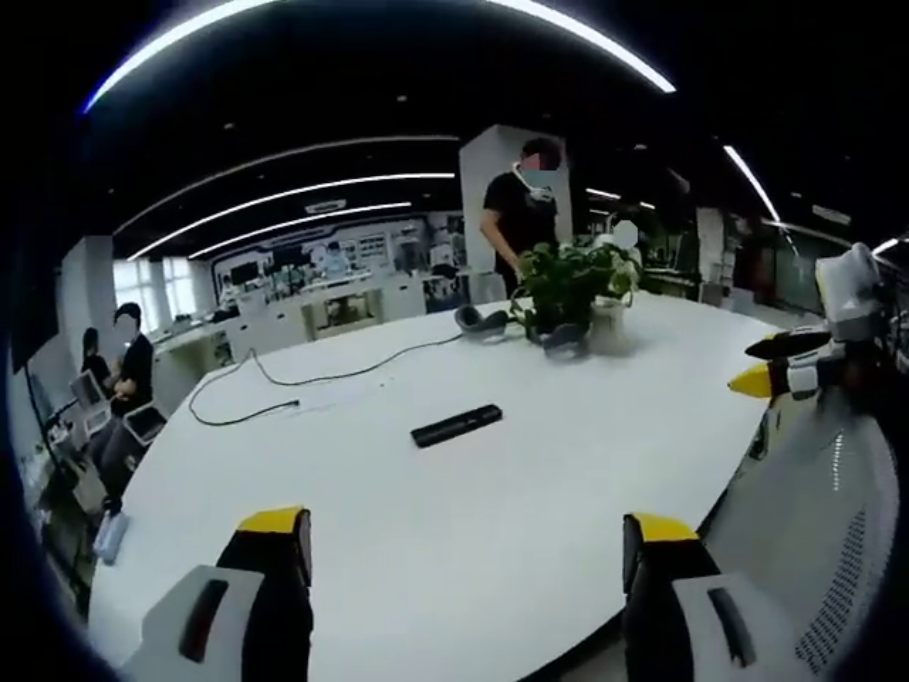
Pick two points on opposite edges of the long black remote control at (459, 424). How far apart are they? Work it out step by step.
True size ≈ 14.8 cm
Opposite edges: (414, 440), (501, 410)
Size in pixels = sqrt((501 - 414)^2 + (440 - 410)^2) = 92 px
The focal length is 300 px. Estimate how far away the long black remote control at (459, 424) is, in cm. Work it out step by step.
Depth = focal length * true size / size in pixels = 300 * 14.8 / 92 = 48.3 cm
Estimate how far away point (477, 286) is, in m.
3.49
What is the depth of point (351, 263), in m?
4.61
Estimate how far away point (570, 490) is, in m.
0.32
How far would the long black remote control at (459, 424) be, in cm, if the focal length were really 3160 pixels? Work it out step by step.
Depth = focal length * true size / size in pixels = 3160 * 14.8 / 92 = 508.3 cm
